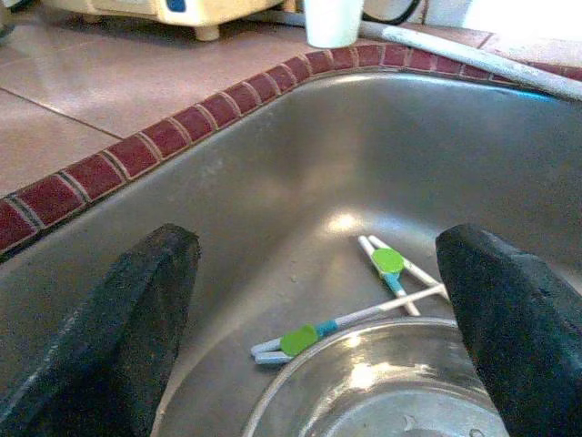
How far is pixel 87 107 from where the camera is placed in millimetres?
199

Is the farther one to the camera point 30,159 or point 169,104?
point 169,104

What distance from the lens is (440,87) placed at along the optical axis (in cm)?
24.7

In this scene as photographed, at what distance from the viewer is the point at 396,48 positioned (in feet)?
0.856

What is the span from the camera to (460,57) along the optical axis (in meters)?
0.238

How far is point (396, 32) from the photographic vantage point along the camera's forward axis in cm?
26.0

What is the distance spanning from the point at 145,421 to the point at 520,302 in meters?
0.073

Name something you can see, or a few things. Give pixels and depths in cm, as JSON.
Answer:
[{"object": "steel bowl", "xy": [382, 387], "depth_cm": 18.5}]

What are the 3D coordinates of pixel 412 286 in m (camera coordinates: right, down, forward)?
(0.092, 0.056, 0.280)

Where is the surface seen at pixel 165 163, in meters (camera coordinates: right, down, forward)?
(-0.061, -0.024, 0.175)

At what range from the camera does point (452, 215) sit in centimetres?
28.1

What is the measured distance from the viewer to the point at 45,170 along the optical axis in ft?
0.489

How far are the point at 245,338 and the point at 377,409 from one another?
102mm

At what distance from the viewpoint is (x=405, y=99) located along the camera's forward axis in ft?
0.846

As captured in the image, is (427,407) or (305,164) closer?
(427,407)

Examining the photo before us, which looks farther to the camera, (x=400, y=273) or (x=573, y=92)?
(x=400, y=273)

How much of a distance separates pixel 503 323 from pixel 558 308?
0.039 ft

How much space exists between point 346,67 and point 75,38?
0.235 meters
